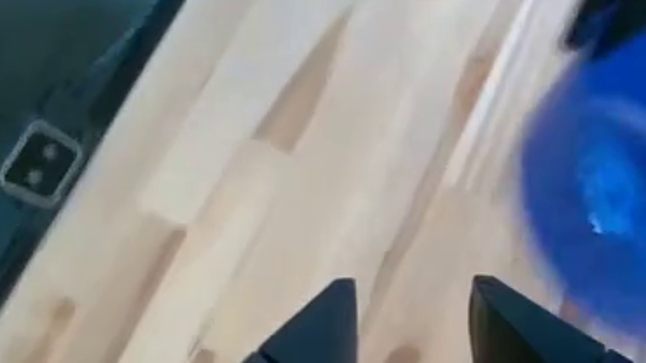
(1) How far back from the lens is the spot at (306, 224)? [mm] Roughly is fine.
Solution: 339 millimeters
(2) Is it the spot at (377, 37) or the spot at (404, 306) that's closer to the camera?
Solution: the spot at (404, 306)
(3) The spot at (61, 344) is how far from the camera? [mm] Roughly is fine.
Solution: 356 millimeters
(4) Which one's further back, the spot at (617, 285) or the spot at (240, 21)?
Solution: the spot at (240, 21)
(5) What depth would a depth sensor at the camera report for the spot at (234, 213)? [mm] Roughly is fine.
Solution: 354 millimeters
